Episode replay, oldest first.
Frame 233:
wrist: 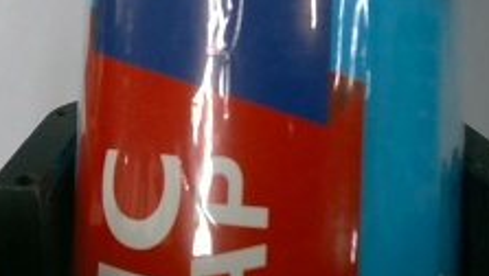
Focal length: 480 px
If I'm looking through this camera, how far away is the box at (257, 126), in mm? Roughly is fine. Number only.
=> 63
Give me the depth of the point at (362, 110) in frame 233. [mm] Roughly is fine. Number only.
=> 64
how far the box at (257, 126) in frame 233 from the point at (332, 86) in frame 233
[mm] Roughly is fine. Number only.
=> 11
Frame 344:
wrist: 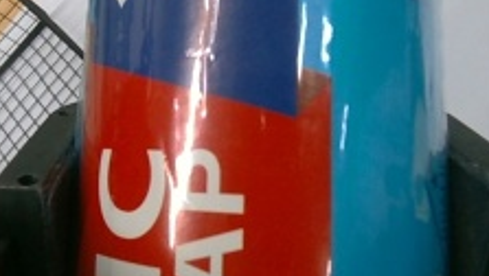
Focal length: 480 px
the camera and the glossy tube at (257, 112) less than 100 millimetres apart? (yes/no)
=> Yes.
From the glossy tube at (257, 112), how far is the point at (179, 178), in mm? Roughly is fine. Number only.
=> 14
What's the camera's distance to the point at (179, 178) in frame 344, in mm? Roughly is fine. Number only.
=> 64
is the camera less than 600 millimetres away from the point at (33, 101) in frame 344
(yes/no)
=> Yes.
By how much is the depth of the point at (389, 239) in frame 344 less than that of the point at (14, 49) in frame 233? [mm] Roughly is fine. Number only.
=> 219
